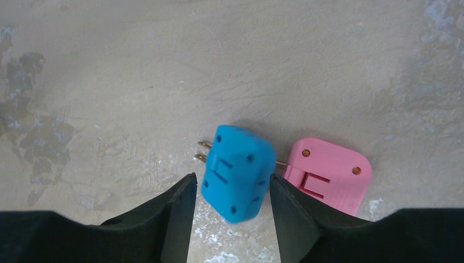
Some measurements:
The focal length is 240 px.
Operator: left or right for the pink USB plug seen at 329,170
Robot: right
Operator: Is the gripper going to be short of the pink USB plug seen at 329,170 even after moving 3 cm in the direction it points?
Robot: no
